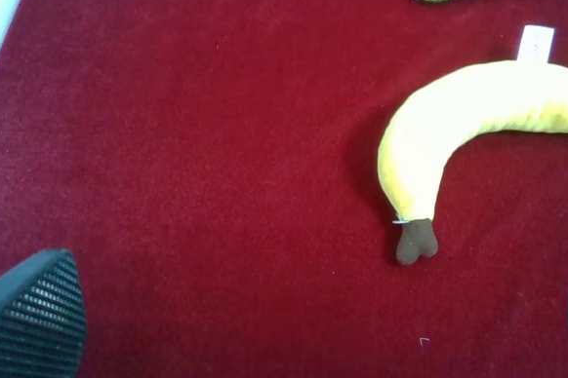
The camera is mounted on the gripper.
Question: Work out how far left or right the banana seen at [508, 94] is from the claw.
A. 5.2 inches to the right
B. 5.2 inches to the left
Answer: A

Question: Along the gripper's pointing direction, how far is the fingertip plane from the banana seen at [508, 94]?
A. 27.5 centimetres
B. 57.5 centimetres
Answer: A

